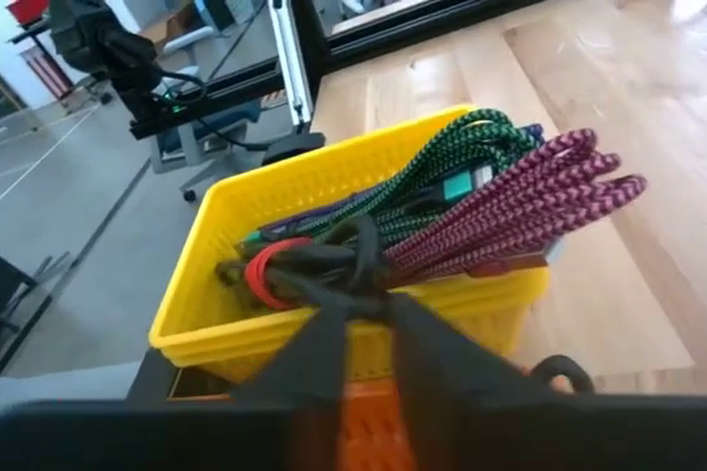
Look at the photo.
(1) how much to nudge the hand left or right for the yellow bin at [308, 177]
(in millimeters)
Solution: left by 23
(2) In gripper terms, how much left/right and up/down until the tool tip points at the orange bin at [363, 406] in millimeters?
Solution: left by 1 / down by 32
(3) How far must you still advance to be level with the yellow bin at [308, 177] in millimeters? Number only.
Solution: 128
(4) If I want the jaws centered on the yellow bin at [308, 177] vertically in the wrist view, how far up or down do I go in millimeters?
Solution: up by 6
